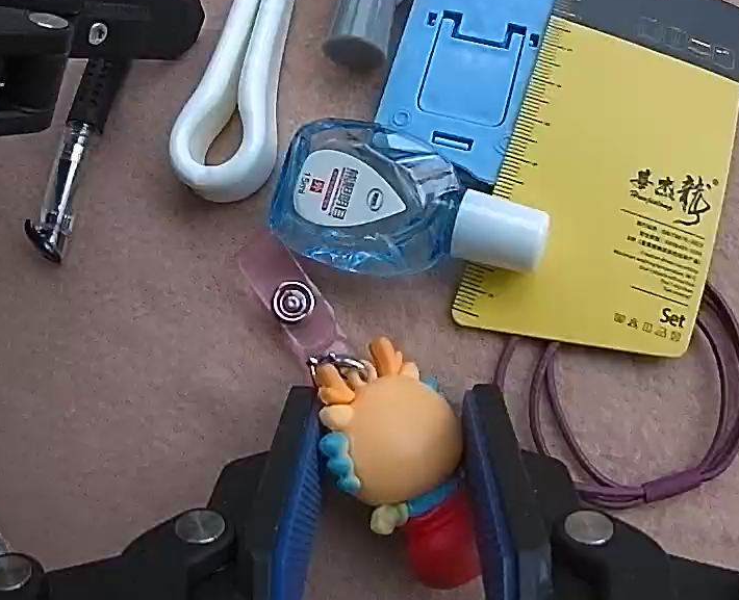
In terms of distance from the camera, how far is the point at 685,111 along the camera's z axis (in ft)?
0.423

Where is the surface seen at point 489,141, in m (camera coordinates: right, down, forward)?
(0.026, -0.034, 0.136)

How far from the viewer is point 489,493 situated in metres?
0.087

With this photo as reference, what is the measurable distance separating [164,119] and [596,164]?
0.346 feet

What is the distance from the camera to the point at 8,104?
0.285 feet

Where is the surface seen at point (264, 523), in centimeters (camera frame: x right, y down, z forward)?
(-1.4, 3.0, 8.1)

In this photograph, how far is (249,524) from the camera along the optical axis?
0.081 metres

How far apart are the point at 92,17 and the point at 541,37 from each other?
0.333 ft

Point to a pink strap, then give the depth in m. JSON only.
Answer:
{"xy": [290, 300], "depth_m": 0.137}

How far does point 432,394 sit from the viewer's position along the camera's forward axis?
0.116 meters

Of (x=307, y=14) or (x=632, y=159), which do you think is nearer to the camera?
(x=632, y=159)

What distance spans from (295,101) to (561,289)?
0.251 ft

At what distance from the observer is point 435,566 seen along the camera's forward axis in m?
0.108

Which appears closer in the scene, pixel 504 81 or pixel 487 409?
pixel 487 409

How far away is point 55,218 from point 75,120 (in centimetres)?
2.6

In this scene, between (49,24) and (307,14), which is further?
(307,14)

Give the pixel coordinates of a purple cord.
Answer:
(691,435)

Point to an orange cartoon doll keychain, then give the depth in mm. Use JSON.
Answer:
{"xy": [389, 435], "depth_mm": 108}

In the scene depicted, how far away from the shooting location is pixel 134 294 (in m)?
0.145

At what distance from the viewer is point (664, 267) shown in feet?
0.410
